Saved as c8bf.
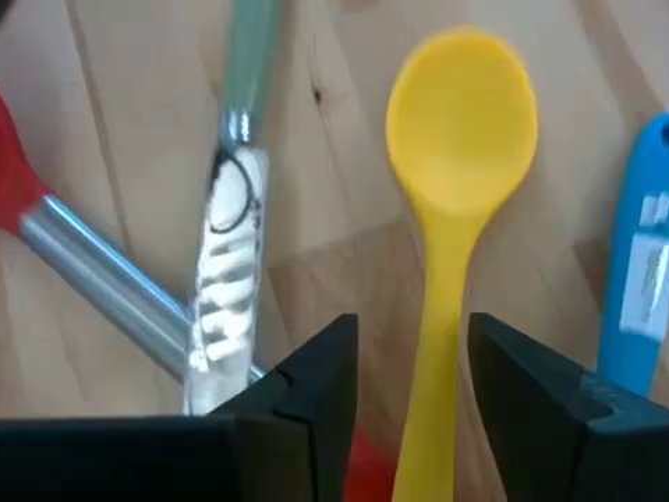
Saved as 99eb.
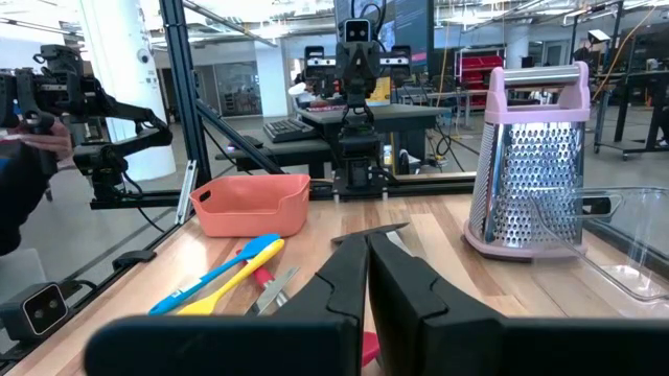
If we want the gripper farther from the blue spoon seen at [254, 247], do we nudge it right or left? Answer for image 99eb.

right

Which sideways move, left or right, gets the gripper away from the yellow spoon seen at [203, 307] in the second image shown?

right

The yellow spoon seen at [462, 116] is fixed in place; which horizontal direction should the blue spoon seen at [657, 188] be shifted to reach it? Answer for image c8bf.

left

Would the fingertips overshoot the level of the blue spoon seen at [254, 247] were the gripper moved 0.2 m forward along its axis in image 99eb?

no

